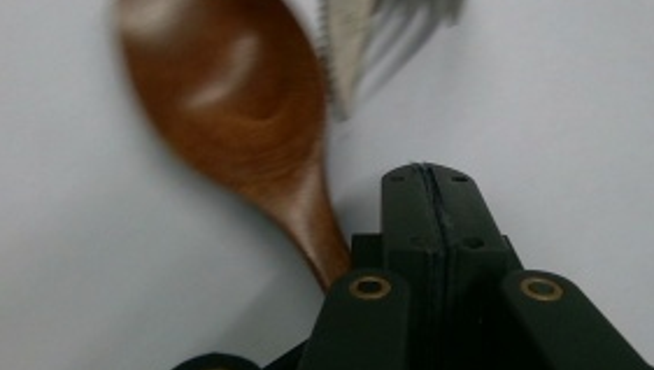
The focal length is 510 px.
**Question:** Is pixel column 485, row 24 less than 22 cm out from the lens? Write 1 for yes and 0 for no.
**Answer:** 1

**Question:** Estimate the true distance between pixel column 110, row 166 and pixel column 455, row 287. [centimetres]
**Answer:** 8.3 cm

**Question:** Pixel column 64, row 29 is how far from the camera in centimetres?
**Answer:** 13.2 cm

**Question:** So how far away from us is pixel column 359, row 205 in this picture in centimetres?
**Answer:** 9.4 cm

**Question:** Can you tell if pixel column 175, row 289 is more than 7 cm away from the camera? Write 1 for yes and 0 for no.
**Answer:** 1

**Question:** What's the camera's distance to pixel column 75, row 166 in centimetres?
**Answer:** 12.0 cm

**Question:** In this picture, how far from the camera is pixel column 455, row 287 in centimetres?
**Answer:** 7.7 cm

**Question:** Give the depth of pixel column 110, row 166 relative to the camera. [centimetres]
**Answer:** 11.9 cm

